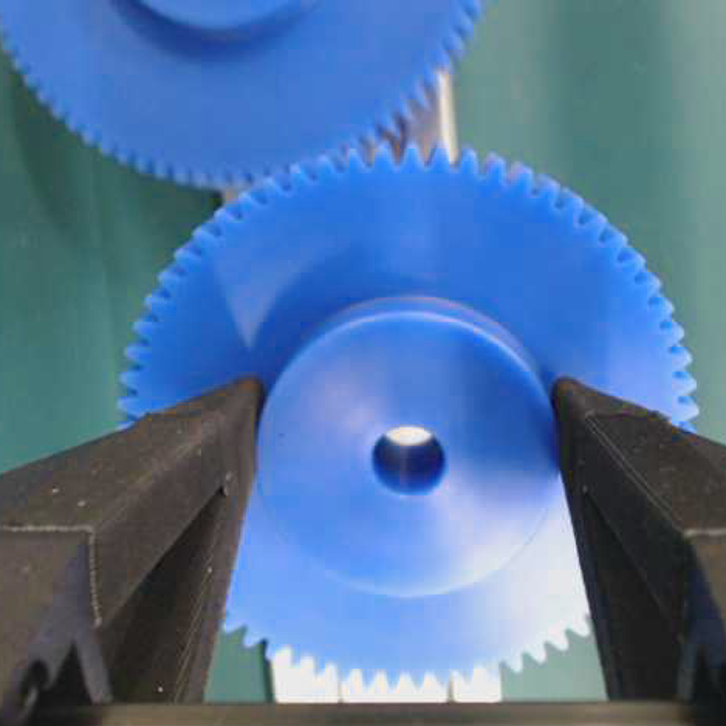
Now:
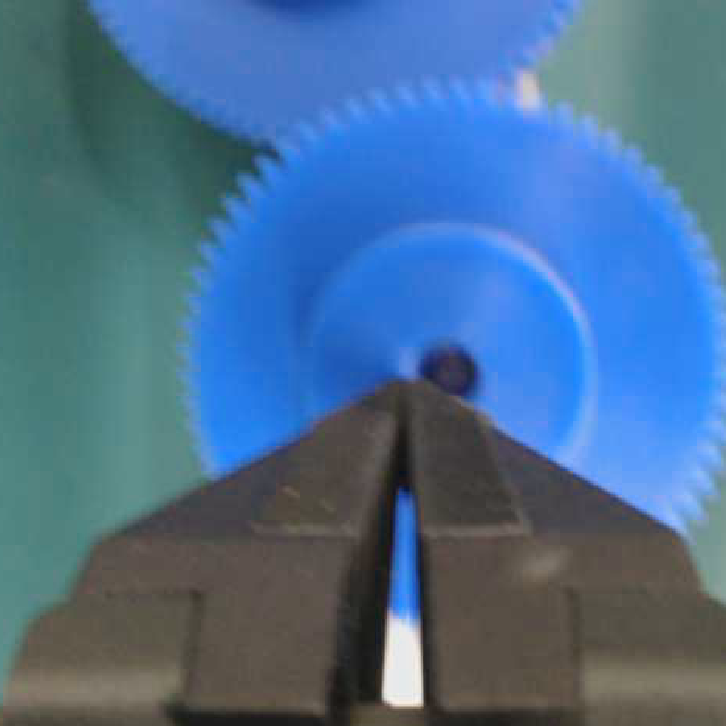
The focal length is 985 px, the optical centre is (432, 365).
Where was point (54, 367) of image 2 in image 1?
[40, 424]
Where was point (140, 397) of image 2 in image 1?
hidden
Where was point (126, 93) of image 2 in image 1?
[79, 158]
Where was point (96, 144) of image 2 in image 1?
[57, 209]
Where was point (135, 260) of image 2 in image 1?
[104, 315]
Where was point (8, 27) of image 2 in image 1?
out of view
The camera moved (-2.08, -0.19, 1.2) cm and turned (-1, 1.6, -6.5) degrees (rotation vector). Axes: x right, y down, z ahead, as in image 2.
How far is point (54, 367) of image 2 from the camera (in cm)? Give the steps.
Same point in image 1: (40, 424)
Lens distortion: small
Without the rotation = (40, 424) rotated by (1, -1.6, 6.5) degrees = (5, 361)
Shift in x = 5 - 54 = -49 px
Pixels from centre = 5 - 432 = -427 px
Depth = (focal length * move right - pixels from centre * move ahead) / shift = (985 * (-2.08) - (-427) * 1.2) / (-49) = (-2048.8 - (-512.4)) / (-49) = -1536.4 / (-49) = 31.4 cm
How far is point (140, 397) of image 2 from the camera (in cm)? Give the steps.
Same point in image 1: hidden, so can't triangulate
Depth ~ 30.4 cm
